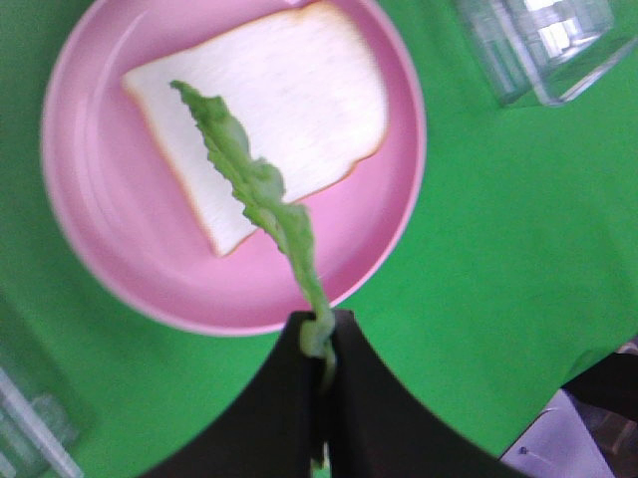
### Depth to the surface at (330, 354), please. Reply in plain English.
It's roughly 97 millimetres from the lens.

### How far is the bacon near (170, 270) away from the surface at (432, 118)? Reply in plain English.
The camera can't see the bacon from here.

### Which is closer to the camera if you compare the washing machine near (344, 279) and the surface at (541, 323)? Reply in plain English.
There isn't a washing machine in this view.

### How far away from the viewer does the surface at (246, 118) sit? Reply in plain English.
Its depth is about 267 millimetres.

